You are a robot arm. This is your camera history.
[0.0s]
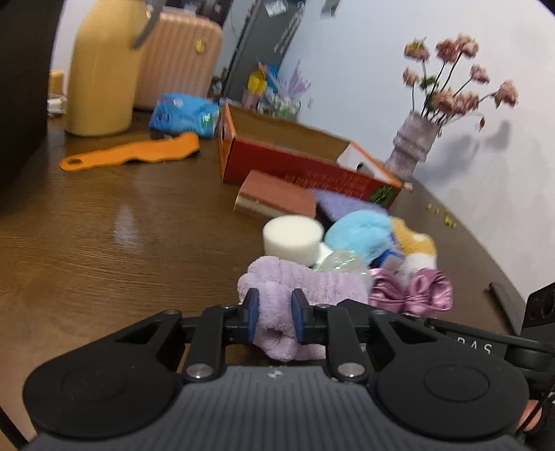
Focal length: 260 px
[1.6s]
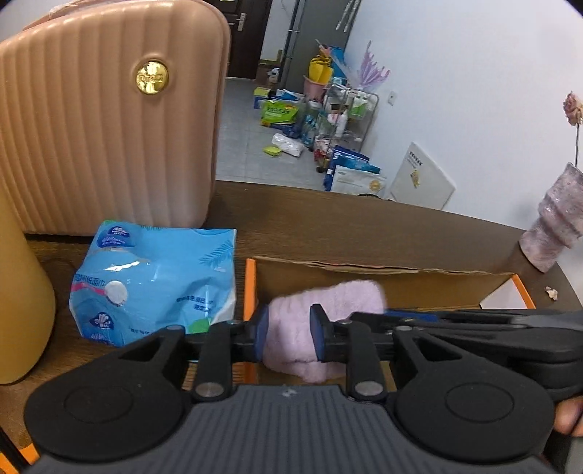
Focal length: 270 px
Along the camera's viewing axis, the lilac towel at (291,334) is 0.181 m out.
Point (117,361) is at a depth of 0.062 m.
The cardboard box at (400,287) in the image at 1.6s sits 0.239 m from the camera.
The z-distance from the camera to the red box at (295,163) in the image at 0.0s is 0.362 m.
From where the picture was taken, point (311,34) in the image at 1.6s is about 2.011 m away.
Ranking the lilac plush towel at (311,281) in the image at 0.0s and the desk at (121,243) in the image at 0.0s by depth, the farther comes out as the desk.
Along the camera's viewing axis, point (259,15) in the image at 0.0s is 2.167 m out.
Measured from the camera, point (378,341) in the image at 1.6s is 0.092 m away.
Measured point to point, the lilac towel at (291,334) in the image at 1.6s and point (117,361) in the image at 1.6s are 0.133 m apart.
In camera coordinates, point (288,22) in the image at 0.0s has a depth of 2.289 m.
